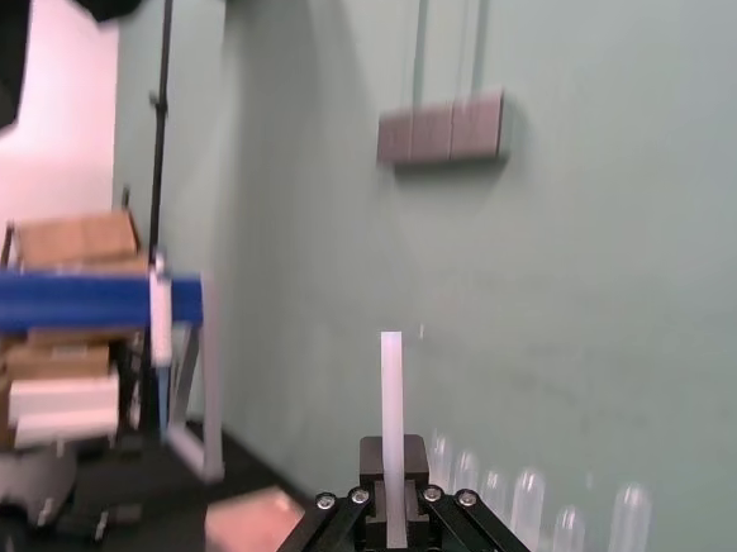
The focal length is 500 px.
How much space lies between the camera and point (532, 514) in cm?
25.9

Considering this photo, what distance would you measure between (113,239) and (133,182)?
63.3 centimetres

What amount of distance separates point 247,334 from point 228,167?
511mm

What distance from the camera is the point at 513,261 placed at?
751mm

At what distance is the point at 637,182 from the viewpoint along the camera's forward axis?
24.42 inches

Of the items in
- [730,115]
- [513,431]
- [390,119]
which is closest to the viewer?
[730,115]

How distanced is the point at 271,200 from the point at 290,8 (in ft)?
1.59

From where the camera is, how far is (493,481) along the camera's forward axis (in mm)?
280

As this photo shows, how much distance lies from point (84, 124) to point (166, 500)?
2.35 m

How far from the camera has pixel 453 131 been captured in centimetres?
80.0

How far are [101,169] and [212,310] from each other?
7.100 feet

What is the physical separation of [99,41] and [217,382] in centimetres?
243.0

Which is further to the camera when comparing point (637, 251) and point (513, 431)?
point (513, 431)

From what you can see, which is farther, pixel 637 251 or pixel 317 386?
pixel 317 386

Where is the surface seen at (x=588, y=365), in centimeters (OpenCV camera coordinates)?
(29.1, 11.8, 66.2)

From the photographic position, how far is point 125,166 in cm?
237.1

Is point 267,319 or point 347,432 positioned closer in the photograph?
point 347,432

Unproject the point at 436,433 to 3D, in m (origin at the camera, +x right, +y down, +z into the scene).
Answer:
(0.116, 0.271, 0.859)

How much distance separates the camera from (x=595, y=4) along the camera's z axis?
663 millimetres

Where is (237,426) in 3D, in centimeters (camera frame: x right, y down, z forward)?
(-37.6, 43.1, 142.3)

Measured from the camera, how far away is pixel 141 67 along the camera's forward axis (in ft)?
7.31

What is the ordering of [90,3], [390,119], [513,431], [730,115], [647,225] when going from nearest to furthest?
[730,115] → [647,225] → [513,431] → [390,119] → [90,3]

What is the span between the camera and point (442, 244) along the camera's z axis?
2.808 feet
